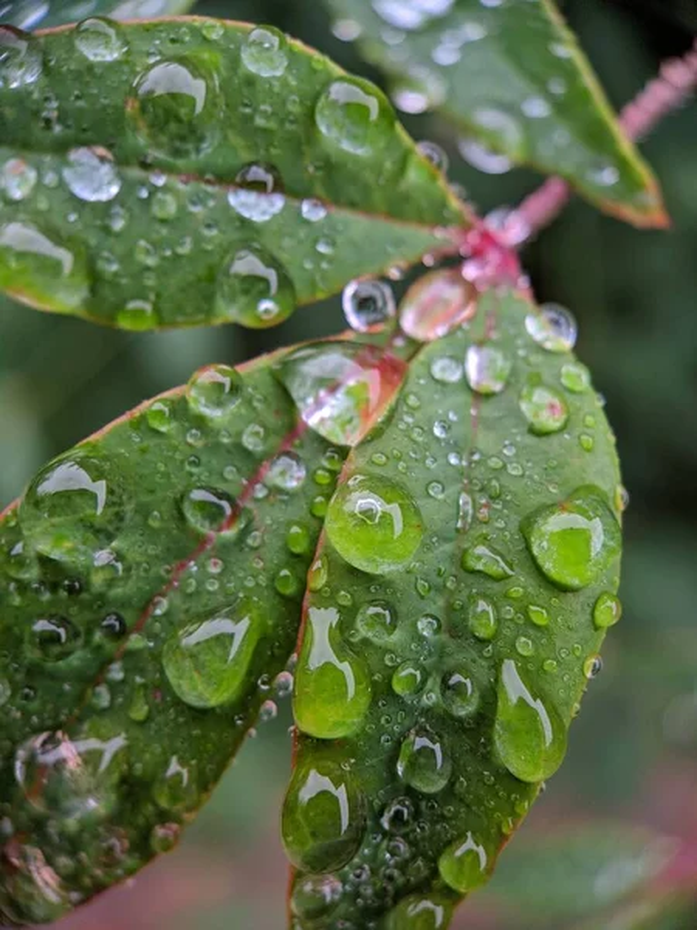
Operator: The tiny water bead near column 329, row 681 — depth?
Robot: 3.1 inches
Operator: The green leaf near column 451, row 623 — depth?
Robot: 3.2 inches
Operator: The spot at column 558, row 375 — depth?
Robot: 3.6 inches
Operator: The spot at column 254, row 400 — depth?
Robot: 3.5 inches
